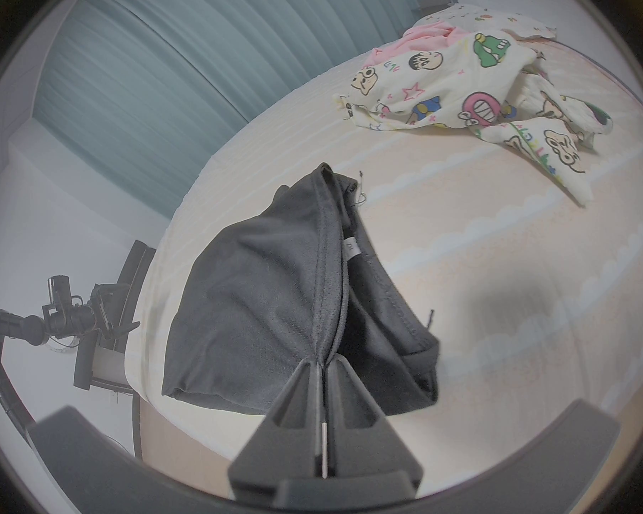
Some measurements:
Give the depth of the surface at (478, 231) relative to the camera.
0.107 metres
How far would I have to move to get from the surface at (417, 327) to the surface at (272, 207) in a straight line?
0.190 metres
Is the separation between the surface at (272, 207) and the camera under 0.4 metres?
yes
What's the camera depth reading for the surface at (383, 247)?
0.142 metres
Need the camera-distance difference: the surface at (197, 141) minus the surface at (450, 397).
1.175 metres
